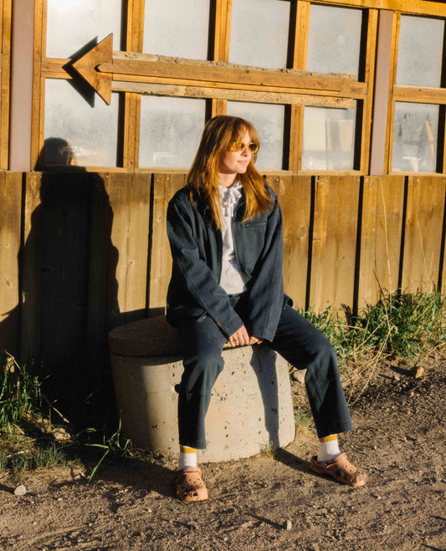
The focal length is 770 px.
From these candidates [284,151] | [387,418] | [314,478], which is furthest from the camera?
[284,151]

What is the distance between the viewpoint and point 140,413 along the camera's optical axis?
13.0 ft

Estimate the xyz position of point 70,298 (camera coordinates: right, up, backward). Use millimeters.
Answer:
(-910, -140, -4574)

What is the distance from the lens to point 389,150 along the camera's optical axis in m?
6.11

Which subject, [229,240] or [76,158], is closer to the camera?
[229,240]

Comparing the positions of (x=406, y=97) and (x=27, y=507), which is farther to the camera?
(x=406, y=97)

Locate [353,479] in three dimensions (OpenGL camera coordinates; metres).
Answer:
(0.63, -0.98, -3.68)

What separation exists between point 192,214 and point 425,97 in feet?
10.2

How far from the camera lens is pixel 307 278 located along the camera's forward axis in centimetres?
545

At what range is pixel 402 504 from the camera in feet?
11.5

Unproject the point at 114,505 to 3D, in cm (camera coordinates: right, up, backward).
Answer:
(-49, -103, -343)

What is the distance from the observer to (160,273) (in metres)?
4.81

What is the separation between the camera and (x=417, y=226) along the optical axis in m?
5.90

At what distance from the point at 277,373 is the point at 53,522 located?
4.67 feet

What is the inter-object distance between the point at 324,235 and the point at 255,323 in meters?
1.76

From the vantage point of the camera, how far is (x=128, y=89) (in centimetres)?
498

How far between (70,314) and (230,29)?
230 cm

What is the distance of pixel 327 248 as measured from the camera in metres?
5.50

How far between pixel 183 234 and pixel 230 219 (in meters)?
0.28

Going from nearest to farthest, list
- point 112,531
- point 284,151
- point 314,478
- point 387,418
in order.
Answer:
point 112,531, point 314,478, point 387,418, point 284,151

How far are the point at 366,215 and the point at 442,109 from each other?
1417 millimetres

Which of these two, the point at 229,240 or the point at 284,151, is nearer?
the point at 229,240

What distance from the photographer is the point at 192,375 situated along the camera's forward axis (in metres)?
3.58
